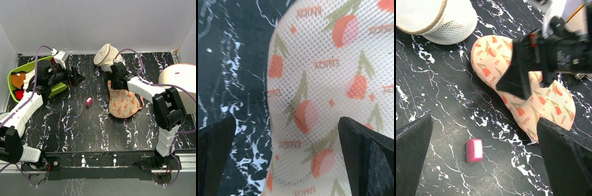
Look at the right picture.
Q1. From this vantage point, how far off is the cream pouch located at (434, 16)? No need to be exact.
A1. about 13 inches

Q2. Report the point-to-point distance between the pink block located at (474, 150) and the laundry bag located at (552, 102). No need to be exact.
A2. about 8 inches

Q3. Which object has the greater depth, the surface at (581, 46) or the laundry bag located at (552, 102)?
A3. the laundry bag located at (552, 102)

